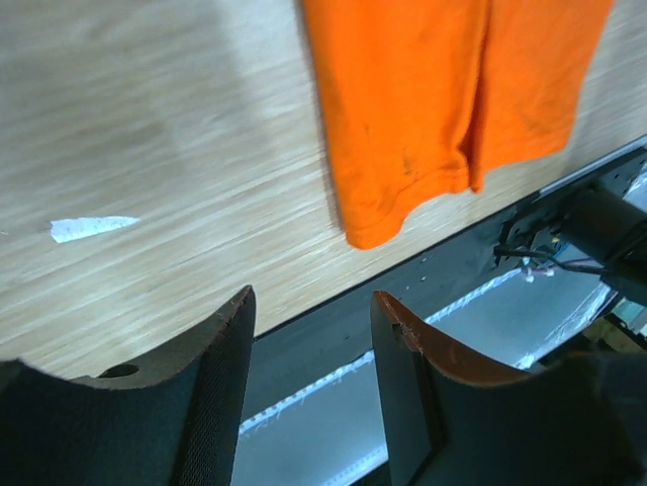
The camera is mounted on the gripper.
How far back from the lens is the spot at 453,452? Measure in m. Maybe 0.063 metres.
How far back from the lens is the spot at 127,118? Measure in m. Maybe 0.159 metres.
How far back from the lens is the spot at 382,180? Measure in m. Maybe 0.238 metres.
How far back from the lens is the spot at 271,471? Measure in m. Maybe 0.476 metres.
How far back from the lens is the spot at 577,221? Measure in m. Maybe 0.382 metres.
